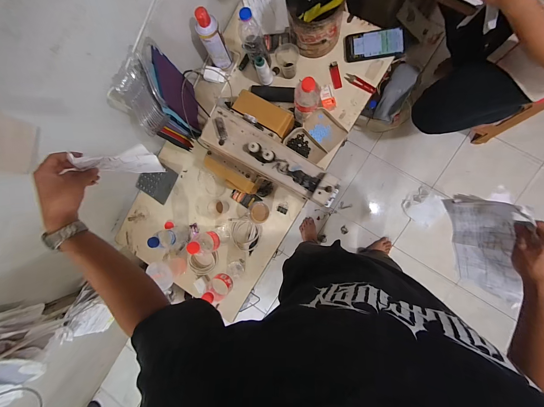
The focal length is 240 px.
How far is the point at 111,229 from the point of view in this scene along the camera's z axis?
88.3cm

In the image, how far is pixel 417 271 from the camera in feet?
4.48

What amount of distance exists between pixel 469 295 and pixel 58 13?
176.4 centimetres

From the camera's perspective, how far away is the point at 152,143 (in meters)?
0.79

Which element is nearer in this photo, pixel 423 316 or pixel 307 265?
pixel 423 316

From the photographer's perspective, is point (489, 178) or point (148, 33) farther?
point (489, 178)

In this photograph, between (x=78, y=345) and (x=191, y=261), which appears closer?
(x=191, y=261)

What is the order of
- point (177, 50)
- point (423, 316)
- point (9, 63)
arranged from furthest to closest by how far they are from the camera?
point (177, 50) > point (9, 63) > point (423, 316)

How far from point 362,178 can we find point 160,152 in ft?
3.73

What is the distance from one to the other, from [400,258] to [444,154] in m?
0.64

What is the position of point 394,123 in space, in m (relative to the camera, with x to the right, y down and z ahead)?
(0.693, -0.455, 1.371)

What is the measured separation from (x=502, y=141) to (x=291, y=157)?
58.22 inches

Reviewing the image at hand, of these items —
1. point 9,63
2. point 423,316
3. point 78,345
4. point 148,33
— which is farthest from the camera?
point 78,345

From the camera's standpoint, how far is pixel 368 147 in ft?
4.74

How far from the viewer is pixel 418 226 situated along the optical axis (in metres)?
1.38

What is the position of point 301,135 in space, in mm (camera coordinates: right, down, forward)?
(85, -197, 700)

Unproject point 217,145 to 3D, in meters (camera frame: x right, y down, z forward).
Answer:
(-0.120, -0.129, 0.534)

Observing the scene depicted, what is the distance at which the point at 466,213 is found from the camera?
59.1cm

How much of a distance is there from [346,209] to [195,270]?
1.00 meters

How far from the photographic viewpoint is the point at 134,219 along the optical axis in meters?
0.87

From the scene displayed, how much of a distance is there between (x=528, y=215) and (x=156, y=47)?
916 mm

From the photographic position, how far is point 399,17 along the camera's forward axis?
1.34 metres

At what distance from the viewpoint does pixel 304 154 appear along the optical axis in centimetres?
70.6
